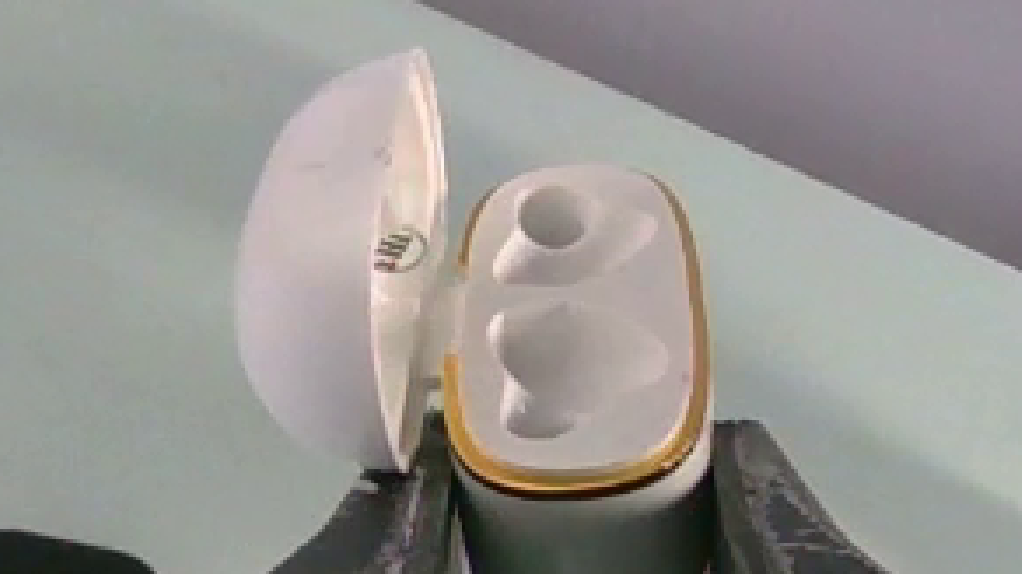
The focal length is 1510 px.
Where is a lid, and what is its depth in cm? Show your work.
Pixel: (351, 190)
Edges: (239, 244), (441, 265)
Size in pixels = sqrt((441 - 239)^2 + (265 - 244)^2) = 203 px
Actual size: about 1.8 cm
Depth = focal length * actual size / size in pixels = 1510 * 1.8 / 203 = 13.4 cm
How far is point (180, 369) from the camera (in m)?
0.55
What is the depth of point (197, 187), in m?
0.63
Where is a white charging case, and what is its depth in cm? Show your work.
Pixel: (537, 327)
Edges: (394, 470), (662, 189)
Size in pixels = sqrt((662 - 394)^2 + (470 - 189)^2) = 388 px
Actual size: about 3.5 cm
Depth = focal length * actual size / size in pixels = 1510 * 3.5 / 388 = 13.6 cm
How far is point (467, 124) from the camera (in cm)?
72.8
